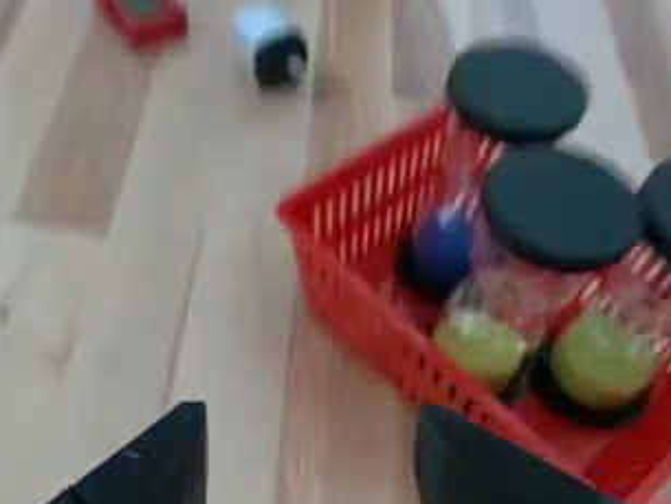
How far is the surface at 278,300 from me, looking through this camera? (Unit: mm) 308 mm from the camera.
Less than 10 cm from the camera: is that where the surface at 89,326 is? no
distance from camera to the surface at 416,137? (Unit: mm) The depth is 305 mm.
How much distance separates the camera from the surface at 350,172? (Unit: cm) Somewhere near 28.6 cm.
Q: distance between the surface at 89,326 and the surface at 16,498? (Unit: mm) Somewhere around 76 mm.
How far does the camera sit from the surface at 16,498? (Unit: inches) Depth: 9.3 in.
